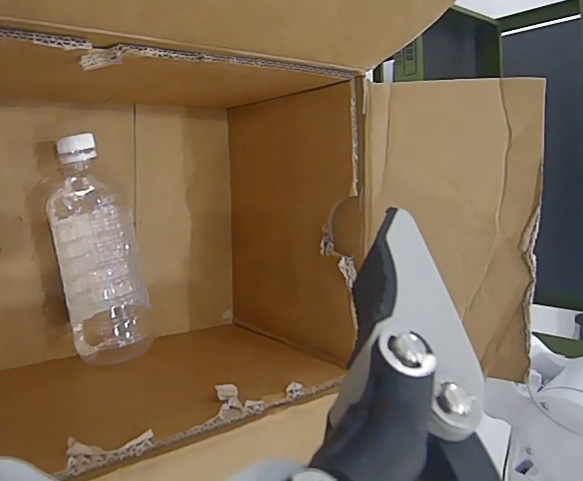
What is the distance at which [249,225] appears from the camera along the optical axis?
483 millimetres

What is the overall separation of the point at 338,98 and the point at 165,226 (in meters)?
0.191

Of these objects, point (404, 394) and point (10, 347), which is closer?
point (404, 394)

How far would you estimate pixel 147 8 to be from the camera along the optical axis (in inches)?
8.78

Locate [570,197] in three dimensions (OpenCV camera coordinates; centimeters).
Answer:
(56.6, -9.5, 116.3)

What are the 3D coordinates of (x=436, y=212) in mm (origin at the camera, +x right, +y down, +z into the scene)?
(106, -23, 405)

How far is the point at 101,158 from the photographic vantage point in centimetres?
39.4

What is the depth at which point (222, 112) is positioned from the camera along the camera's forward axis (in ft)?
1.590

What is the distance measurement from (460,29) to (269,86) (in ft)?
3.148

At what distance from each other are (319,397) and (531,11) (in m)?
1.148

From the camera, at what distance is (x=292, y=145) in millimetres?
431

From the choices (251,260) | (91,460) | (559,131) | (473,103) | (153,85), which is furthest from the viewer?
(559,131)

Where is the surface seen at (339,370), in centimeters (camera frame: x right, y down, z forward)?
(3.5, 10.0, 40.8)

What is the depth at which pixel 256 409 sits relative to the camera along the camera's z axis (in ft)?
1.108

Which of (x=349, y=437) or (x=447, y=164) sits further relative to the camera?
(x=447, y=164)

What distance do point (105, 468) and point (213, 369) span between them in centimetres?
14.1

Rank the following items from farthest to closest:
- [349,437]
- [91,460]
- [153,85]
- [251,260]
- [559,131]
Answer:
[559,131], [251,260], [153,85], [91,460], [349,437]

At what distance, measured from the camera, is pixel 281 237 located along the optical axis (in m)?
0.453

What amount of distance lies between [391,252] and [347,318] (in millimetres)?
301

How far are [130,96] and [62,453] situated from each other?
0.885 ft

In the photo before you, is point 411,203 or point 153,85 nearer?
point 153,85

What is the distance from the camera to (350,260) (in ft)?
1.323

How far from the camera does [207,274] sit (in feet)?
1.591
